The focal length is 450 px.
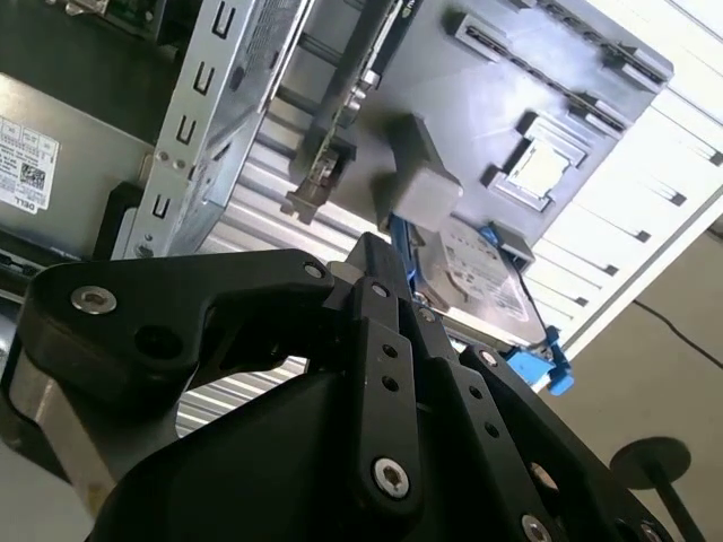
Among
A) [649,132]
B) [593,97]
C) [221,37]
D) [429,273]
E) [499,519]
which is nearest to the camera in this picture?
[499,519]

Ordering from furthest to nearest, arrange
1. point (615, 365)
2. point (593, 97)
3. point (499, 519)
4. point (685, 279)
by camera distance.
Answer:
point (615, 365), point (685, 279), point (593, 97), point (499, 519)

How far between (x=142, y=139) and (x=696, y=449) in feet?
7.512

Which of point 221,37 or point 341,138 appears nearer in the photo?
point 221,37

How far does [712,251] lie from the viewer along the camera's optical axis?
4.225 ft

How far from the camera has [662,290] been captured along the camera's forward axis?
135.8cm

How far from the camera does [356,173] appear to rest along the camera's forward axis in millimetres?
360

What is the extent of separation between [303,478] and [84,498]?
31 millimetres

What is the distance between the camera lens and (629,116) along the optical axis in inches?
13.05

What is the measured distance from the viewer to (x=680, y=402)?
1.638 meters

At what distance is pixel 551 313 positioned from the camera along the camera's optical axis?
438mm

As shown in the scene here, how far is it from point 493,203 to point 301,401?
32.5 centimetres

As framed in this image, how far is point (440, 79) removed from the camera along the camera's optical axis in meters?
0.320

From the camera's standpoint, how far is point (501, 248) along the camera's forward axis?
369 millimetres

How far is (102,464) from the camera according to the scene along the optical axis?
60 mm

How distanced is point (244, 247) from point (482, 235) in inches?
8.23

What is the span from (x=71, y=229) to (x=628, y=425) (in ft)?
6.532

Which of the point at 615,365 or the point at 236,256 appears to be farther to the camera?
the point at 615,365

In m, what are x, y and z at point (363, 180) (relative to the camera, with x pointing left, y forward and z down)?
(-0.002, 0.363, -0.073)

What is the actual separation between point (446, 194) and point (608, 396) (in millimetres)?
1712

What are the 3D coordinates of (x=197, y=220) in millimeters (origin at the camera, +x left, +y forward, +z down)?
(122, 333, -37)

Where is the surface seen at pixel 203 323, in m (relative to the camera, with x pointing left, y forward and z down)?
(0.028, 0.078, 0.009)

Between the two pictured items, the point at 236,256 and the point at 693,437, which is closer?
the point at 236,256
